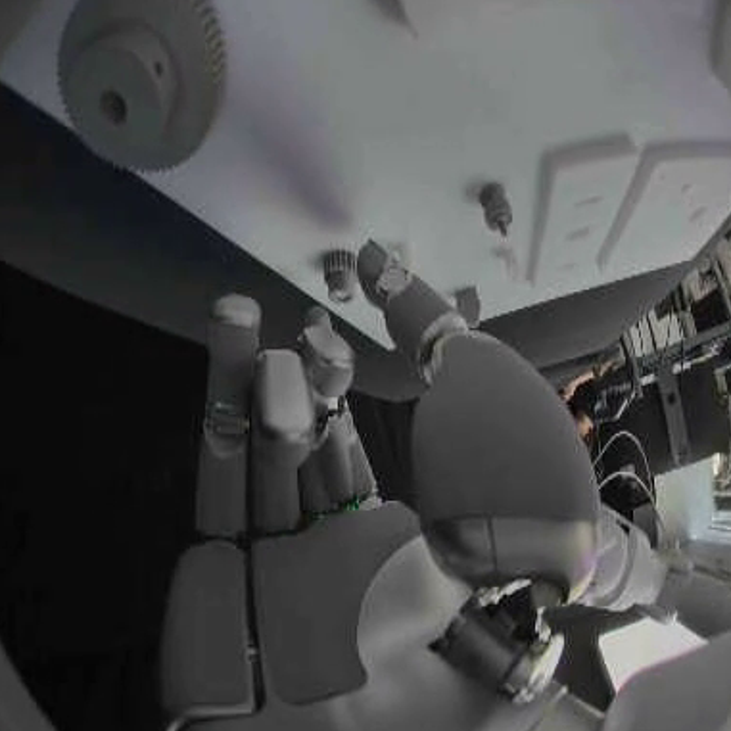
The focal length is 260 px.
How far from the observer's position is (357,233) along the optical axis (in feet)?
0.434

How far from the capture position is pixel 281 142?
0.267ft

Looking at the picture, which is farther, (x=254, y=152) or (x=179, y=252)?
(x=179, y=252)

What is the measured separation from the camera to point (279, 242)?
13.2 cm

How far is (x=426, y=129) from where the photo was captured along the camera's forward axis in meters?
0.081

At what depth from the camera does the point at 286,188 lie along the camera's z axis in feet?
0.333

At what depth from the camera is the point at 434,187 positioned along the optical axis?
0.107 metres

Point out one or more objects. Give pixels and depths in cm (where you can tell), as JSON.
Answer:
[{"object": "grey toothed gear", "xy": [141, 64]}, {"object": "small knurled peg", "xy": [338, 273], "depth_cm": 14.3}]

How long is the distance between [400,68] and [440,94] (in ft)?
0.056

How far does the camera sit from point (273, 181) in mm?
97

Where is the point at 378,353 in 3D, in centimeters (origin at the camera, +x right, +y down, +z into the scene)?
(1.8, -1.2, 33.6)

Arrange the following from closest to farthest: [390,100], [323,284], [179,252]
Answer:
[390,100] < [179,252] < [323,284]

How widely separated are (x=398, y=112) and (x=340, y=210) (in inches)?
1.95

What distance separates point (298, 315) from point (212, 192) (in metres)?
0.125

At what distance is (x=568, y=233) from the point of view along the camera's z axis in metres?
0.122

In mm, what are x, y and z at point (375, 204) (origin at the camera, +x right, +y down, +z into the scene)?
(4, -62, 115)

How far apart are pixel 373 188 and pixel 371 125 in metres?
0.028

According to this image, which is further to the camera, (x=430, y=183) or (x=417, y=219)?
(x=417, y=219)
